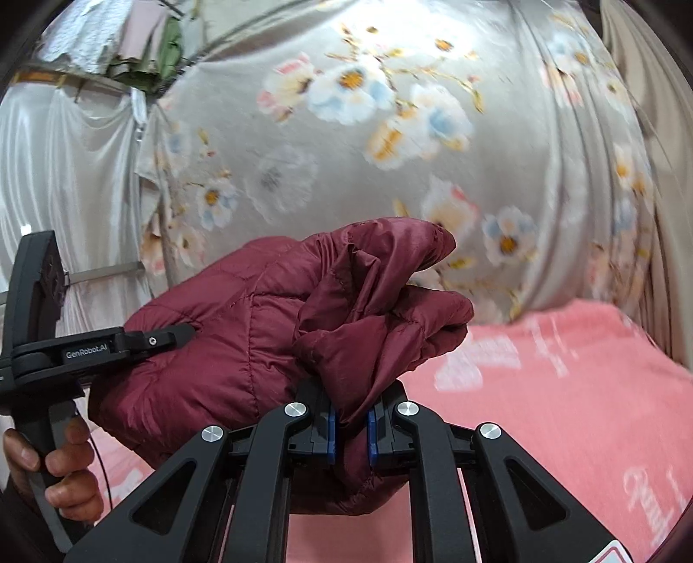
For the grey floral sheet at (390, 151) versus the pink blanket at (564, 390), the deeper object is the grey floral sheet.
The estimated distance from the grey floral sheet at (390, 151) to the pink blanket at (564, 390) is 66.3cm.
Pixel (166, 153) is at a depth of 69.2cm.
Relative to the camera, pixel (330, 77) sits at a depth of 54.8cm.
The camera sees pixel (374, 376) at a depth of 9.5cm.
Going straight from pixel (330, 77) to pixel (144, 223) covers 75.2cm.
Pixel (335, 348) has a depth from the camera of 9.5cm.
